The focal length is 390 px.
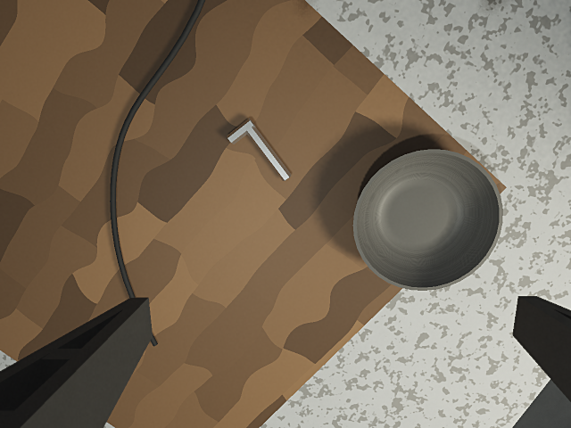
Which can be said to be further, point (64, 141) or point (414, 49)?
point (64, 141)

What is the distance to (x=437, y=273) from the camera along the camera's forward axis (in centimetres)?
35.2

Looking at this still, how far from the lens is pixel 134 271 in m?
0.384

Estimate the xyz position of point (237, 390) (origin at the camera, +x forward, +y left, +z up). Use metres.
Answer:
(0.415, 0.051, -0.190)

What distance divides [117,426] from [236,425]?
13.5 cm

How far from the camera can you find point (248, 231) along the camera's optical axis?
1.209 ft

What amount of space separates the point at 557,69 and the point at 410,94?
120 millimetres

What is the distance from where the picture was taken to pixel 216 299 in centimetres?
38.8

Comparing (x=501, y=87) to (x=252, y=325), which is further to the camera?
(x=252, y=325)

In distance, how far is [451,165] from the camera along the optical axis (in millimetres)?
328

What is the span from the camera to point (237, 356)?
404 mm

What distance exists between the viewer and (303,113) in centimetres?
33.9

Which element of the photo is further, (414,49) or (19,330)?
(19,330)

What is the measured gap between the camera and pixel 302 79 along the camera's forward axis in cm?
33.1

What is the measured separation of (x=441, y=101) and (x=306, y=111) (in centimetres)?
11.5

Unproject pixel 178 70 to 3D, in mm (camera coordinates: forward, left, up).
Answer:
(334, 92, 123)

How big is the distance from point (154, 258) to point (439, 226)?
27.2cm

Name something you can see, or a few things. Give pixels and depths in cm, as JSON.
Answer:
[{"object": "hex key", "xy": [260, 145], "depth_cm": 33.9}, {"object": "bowl", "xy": [427, 219], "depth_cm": 35.4}]
